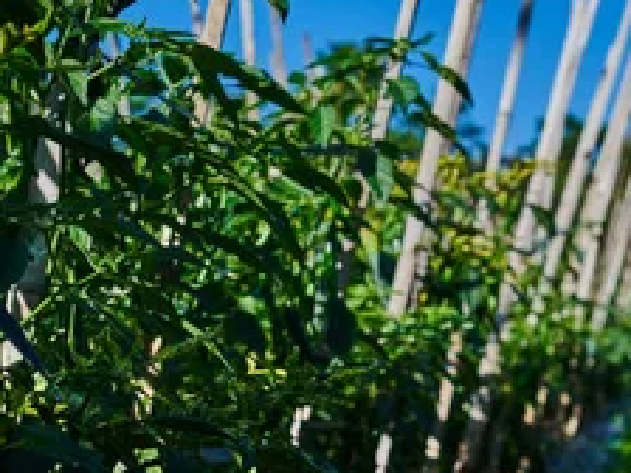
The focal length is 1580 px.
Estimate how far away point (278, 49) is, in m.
4.590
